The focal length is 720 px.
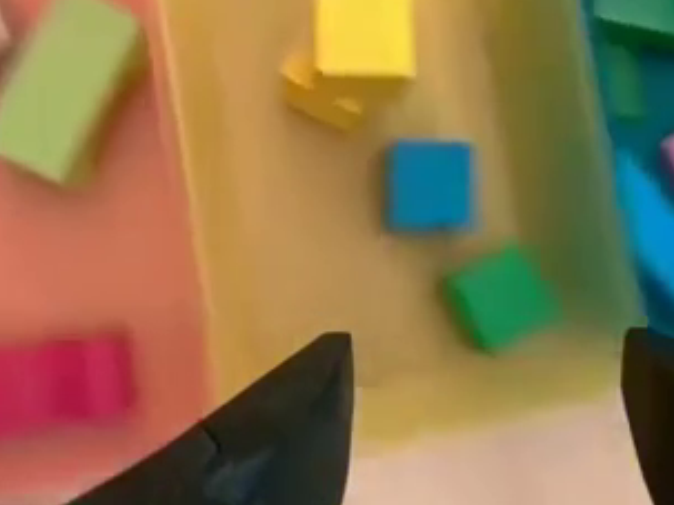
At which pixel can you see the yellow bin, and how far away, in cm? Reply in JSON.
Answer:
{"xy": [372, 143], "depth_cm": 27.8}

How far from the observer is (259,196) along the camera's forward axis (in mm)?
274

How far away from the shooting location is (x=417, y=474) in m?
0.271

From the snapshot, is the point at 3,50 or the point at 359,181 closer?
the point at 3,50

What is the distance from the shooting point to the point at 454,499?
0.271 m

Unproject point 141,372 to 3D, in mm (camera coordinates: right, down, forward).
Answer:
(-69, 43, 266)

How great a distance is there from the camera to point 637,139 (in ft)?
0.930

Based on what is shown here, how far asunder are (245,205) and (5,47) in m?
0.093

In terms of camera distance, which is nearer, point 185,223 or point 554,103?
point 554,103

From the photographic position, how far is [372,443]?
0.271 m

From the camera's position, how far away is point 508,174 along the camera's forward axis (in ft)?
0.913

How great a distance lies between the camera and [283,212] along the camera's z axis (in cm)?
27.4

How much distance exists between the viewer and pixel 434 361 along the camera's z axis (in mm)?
274

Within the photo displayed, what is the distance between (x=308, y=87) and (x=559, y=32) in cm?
8.5

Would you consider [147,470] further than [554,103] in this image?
No

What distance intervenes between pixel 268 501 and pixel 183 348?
0.681ft

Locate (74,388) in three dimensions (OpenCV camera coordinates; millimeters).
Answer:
(-86, 45, 249)

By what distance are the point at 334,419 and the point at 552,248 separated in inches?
7.56
